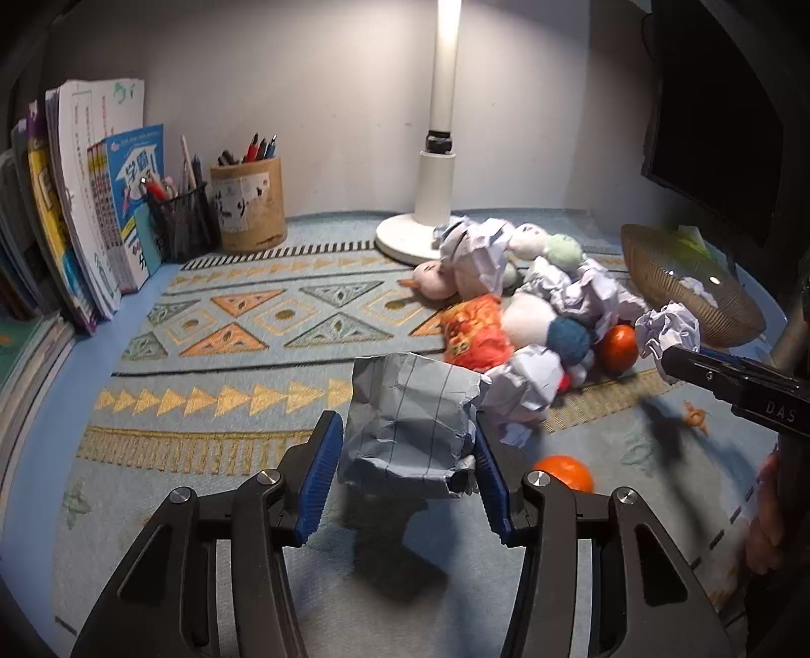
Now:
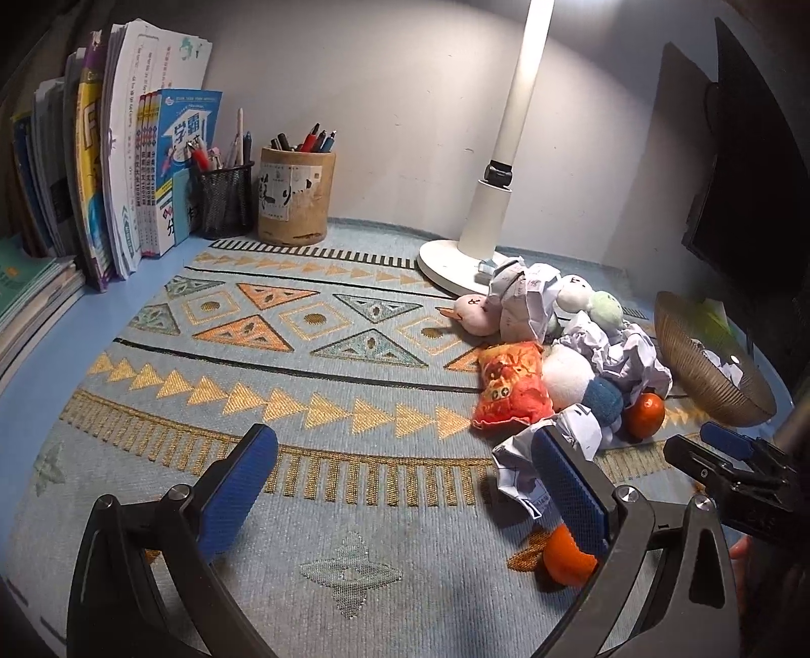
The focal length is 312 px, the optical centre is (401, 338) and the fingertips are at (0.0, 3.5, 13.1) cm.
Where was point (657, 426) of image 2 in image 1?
[633, 357]
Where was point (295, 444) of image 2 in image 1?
[280, 428]
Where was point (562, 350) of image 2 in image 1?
[522, 297]
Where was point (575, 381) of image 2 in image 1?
[536, 325]
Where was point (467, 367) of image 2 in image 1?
[431, 330]
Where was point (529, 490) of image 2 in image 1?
[502, 435]
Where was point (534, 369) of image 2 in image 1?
[492, 320]
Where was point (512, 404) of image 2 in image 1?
[472, 356]
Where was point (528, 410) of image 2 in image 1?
[488, 360]
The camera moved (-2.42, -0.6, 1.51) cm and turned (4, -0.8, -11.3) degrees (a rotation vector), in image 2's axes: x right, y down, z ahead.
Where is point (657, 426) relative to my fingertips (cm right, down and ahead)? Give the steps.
Same point in image 1: (633, 357)
Lens distortion: too large to triangulate
Depth ≈ 18.4 cm
Right of the camera ≈ 21.1 cm
Down from the camera ≈ 7.3 cm
From the fingertips = (right, down, depth) - fingertips = (21.1, 7.3, 18.4) - (0.0, 3.5, 13.1) = (21.1, 3.8, 5.3) cm
Would the fingertips close on that exact spot? no
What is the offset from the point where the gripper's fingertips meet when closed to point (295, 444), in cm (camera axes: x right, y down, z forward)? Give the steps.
Same point in image 1: (280, 428)
Lens distortion: too large to triangulate
Depth ≈ 15.9 cm
Right of the camera ≈ -5.8 cm
Down from the camera ≈ 5.9 cm
From the fingertips = (right, down, depth) - fingertips = (-5.8, 5.9, 15.9) - (0.0, 3.5, 13.1) = (-5.8, 2.4, 2.8) cm
Would the fingertips close on that exact spot? no
